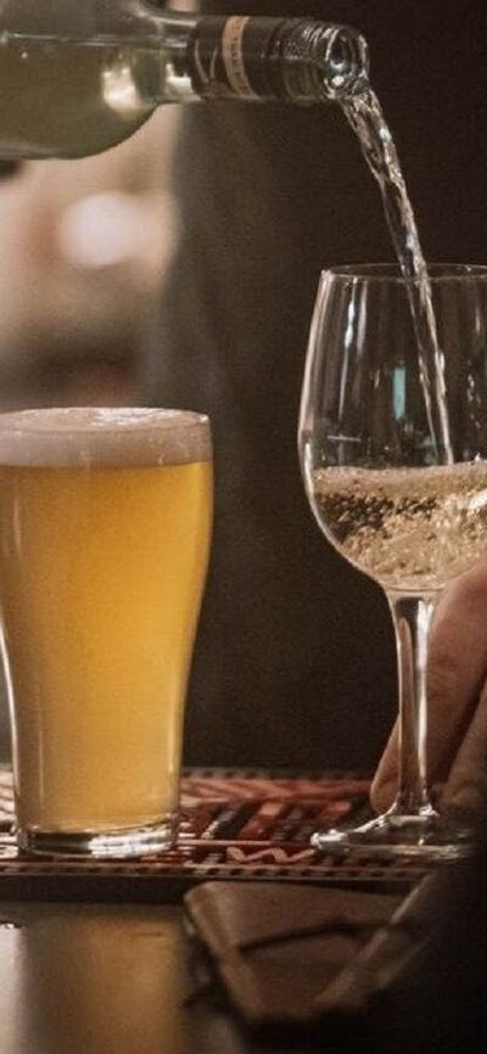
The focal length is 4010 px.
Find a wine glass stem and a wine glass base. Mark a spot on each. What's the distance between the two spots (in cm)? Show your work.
Wine glass stem: at (412, 700), depth ≈ 154.1 cm
Wine glass base: at (402, 839), depth ≈ 151.5 cm
Gap across the image ≈ 5.2 cm
Depth gap = 154.1 - 151.5 = 2.6 cm
Total distance = √(gap across the image² + depth gap²) = √(5.2² + 2.6²) = 5.8 cm
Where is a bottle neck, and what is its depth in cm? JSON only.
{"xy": [266, 59], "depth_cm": 157.0}
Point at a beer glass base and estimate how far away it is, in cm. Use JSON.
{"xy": [102, 841], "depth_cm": 153.3}
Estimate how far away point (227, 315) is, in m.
1.83
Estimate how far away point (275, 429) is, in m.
1.84
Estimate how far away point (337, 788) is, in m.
1.65
